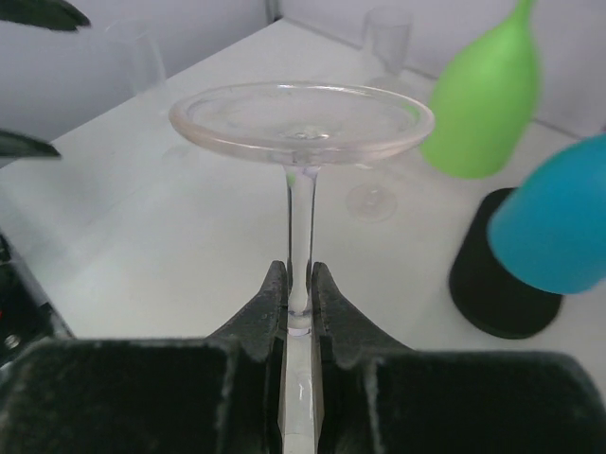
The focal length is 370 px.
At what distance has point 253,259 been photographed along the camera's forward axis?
1.569 ft

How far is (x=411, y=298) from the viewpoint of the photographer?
435 millimetres

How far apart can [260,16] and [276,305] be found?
3.179 ft

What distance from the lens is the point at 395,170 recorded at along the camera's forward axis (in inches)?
22.03

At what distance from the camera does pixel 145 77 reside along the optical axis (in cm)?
47.2

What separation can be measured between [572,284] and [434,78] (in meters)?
0.57

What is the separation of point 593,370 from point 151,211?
0.57 meters

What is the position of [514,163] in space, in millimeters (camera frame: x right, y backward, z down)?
(318, -560, -97)

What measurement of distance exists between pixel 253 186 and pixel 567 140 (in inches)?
19.86

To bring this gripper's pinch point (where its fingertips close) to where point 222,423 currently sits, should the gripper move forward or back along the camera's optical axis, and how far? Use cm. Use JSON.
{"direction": "back", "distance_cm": 11.1}

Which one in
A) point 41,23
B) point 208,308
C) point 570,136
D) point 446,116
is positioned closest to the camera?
point 41,23

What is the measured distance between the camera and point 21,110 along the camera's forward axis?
2.092ft

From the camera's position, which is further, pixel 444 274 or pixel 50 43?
pixel 50 43

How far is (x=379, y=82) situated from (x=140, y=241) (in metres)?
0.38

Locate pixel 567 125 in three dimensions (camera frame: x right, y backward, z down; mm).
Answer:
(438, -613, -170)

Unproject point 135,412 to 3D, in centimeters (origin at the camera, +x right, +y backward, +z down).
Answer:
(-1.4, -3.0, 1.5)

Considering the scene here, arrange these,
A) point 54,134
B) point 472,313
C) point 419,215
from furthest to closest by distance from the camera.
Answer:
point 54,134 → point 419,215 → point 472,313

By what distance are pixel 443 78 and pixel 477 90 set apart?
3.6 centimetres

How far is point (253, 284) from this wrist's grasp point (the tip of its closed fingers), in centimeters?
31.9

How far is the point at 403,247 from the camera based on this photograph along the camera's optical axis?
0.48m

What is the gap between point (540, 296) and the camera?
41.2 cm

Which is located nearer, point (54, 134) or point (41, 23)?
point (41, 23)

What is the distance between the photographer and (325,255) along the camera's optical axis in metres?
0.48

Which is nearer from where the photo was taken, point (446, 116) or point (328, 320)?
point (328, 320)

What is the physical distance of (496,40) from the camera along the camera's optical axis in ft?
0.79

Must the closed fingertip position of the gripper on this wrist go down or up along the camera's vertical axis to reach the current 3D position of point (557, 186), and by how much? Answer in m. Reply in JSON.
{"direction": "up", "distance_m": 0.040}

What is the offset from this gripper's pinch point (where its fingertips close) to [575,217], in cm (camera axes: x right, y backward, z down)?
(15.5, -5.9, -2.2)
